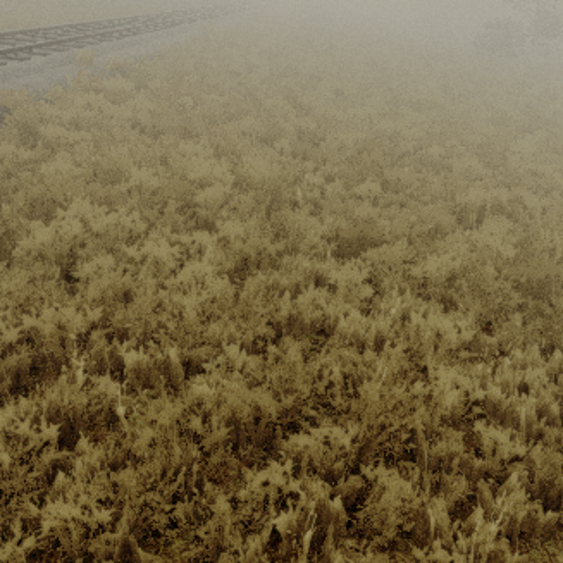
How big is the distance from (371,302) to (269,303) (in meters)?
1.47

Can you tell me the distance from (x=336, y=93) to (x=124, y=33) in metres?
9.17

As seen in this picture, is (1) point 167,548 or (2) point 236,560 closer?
(2) point 236,560

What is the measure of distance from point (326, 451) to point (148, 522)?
4.33 feet

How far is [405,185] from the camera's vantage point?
953cm

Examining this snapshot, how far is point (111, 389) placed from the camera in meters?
4.66

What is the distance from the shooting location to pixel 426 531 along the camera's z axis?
3.84 metres

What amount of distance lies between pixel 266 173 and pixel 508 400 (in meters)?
5.24

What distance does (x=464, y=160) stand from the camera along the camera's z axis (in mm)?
10166

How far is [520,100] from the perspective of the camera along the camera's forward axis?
18.0 metres

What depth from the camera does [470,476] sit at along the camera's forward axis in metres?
4.32

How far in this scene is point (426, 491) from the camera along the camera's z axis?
381 cm

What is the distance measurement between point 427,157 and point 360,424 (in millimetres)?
7260

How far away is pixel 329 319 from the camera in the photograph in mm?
5852

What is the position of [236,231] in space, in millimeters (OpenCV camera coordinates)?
(-511, -644, 6908)

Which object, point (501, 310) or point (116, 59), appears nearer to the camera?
point (501, 310)

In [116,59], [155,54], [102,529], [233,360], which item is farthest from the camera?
[155,54]

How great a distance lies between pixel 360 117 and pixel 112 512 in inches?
457

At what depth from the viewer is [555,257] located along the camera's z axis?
22.5 ft

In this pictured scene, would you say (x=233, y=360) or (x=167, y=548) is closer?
(x=167, y=548)

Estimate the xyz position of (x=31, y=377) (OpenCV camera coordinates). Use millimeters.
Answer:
(-1961, 722, 5087)

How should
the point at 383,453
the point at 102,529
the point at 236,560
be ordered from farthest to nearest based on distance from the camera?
the point at 383,453, the point at 102,529, the point at 236,560
